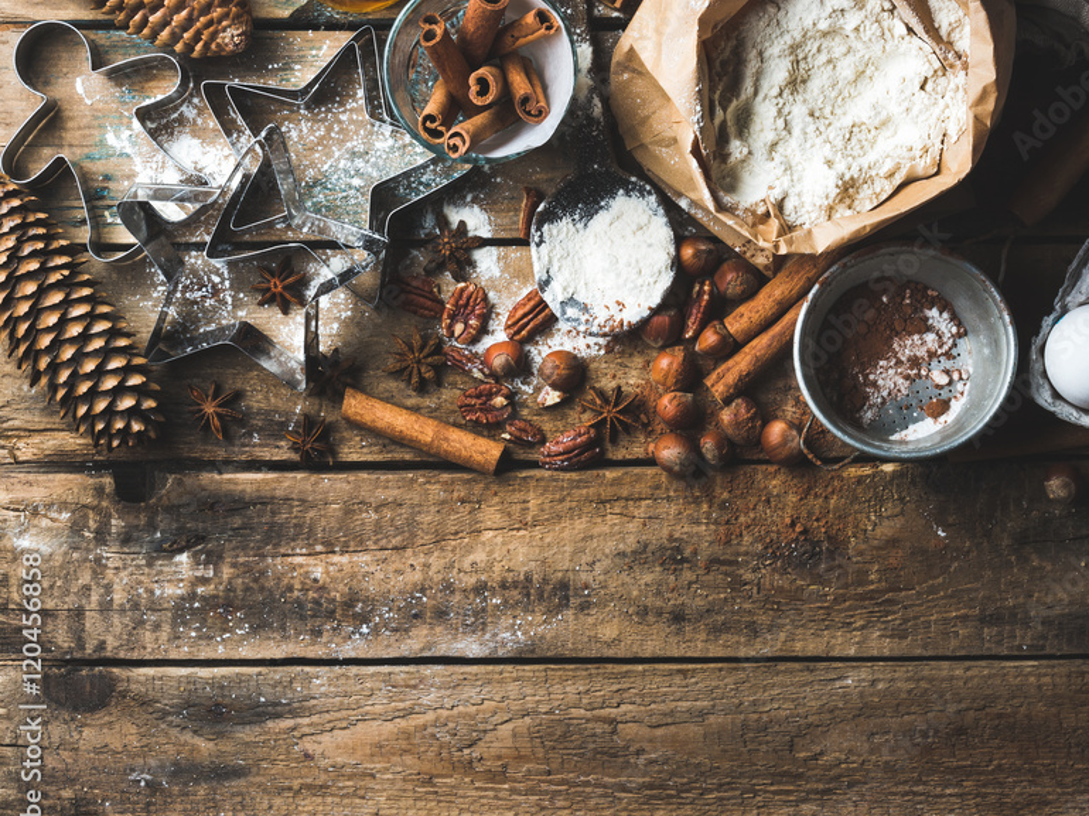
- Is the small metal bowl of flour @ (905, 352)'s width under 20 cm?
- yep
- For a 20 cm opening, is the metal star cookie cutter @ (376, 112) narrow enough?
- yep
